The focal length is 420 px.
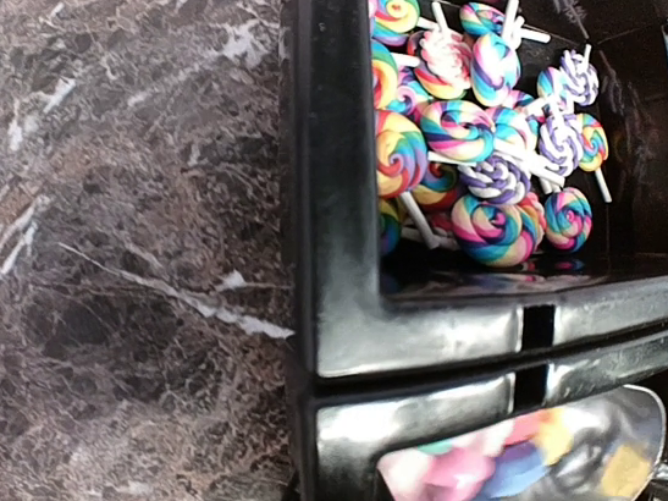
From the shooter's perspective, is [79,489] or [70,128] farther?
[70,128]

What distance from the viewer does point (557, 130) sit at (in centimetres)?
13.7

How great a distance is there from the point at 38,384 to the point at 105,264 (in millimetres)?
61

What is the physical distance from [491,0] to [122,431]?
227 millimetres

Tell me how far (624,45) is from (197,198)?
202 mm

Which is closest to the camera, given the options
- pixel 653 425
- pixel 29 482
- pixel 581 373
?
pixel 581 373

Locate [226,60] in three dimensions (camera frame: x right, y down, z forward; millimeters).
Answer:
(-49, -88, 177)

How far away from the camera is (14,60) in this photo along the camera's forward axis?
0.155m

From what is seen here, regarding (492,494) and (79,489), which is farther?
(79,489)

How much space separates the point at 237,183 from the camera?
0.170m

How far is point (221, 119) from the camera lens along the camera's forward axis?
172 mm

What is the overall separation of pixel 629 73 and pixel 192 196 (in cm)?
20.0

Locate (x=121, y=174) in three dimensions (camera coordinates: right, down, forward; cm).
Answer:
(-9.0, -3.3, 16.1)

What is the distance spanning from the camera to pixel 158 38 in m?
0.172

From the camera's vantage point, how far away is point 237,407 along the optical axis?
0.515 feet

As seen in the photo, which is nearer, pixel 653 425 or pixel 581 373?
pixel 581 373

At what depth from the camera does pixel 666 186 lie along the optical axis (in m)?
0.135

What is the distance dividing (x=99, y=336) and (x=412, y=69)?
15.4 centimetres

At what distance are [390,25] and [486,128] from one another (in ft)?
0.152

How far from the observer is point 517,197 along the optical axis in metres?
0.125

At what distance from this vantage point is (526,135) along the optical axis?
0.130 m

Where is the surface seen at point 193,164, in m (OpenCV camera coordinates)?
(-0.059, -0.036, 0.167)

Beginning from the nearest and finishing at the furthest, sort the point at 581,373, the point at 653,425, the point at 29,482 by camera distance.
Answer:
the point at 581,373 → the point at 653,425 → the point at 29,482
